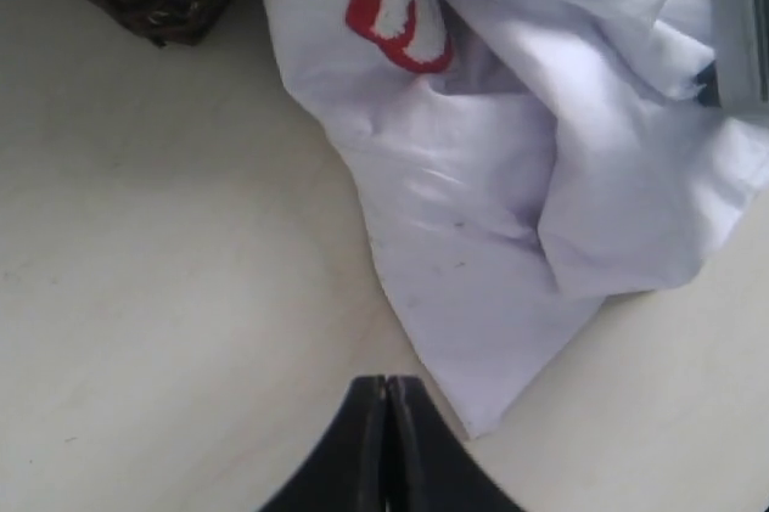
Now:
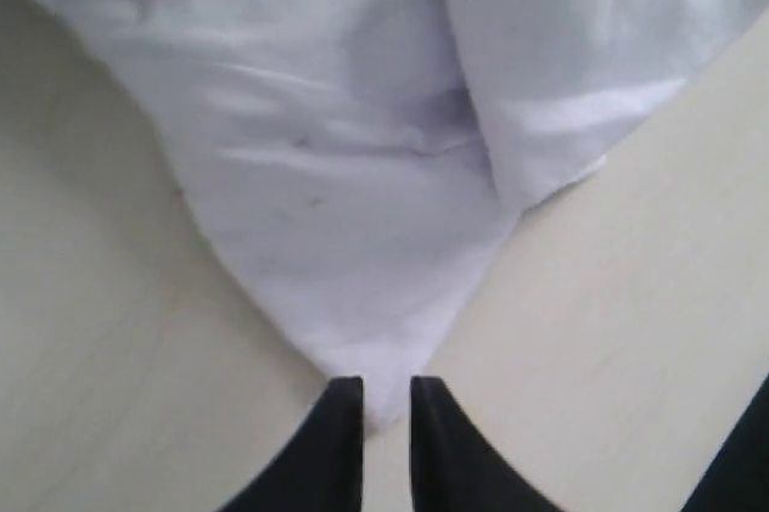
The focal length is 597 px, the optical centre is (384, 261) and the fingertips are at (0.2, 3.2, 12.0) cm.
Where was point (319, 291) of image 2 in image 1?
[447, 329]
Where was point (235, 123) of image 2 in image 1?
[422, 205]
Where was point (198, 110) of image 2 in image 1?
[398, 192]
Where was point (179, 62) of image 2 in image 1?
[394, 163]
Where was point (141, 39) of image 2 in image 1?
[372, 144]
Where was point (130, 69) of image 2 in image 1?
[357, 159]
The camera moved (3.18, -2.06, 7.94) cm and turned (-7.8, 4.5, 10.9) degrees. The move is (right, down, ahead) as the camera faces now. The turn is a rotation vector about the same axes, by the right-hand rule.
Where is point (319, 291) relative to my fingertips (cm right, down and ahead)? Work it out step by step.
In image 1: (447, 329)
Lens distortion: small
Without the rotation = (447, 329) rotated by (7.8, -4.5, -10.9) degrees = (404, 239)
Shift in x = 404 − 319 = 85 px
Pixels from centre = 404 − 384 = 20 px
Depth = (focal length × move right − pixels from centre × move ahead) / shift = (597 × 3.18 − 20 × 7.94) / 85 = (1898.46 − 158.8) / 85 = 1739.66 / 85 = 20.5 cm
Right of the camera = (x − centre x) × depth / focal length = (319 − 384) × 20.5 / 597 = -2.2 cm
Down from the camera = (y − centre y) × depth / focal length = (291 − 261) × 20.5 / 597 = 1.0 cm
Offset = (right, down, depth) − fingertips = (-2.2, 1.0, 20.5) − (0.2, 3.2, 12.0) = (-2.4, -2.2, 8.5) cm
Between the fingers? no
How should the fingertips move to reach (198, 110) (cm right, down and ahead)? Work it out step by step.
In image 1: (398, 192)
Lens distortion: small
Without the rotation = (398, 192) rotated by (7.8, -4.5, -10.9) degrees = (329, 111)
Shift in x = 329 − 198 = 131 px
Pixels from centre = 329 − 384 = -55 px
Depth = (focal length × move right − pixels from centre × move ahead) / shift = (597 × 3.18 − (-55) × 7.94) / 131 = (1898.46 − (-436.7)) / 131 = 2335.16 / 131 = 17.8 cm
Right of the camera = (x − centre x) × depth / focal length = (198 − 384) × 17.8 / 597 = -5.5 cm
Down from the camera = (y − centre y) × depth / focal length = (110 − 261) × 17.8 / 597 = -4.5 cm
Offset = (right, down, depth) − fingertips = (-5.5, -4.5, 17.8) − (0.2, 3.2, 12.0) = (-5.7, -7.7, 5.8) cm
Between the fingers? no
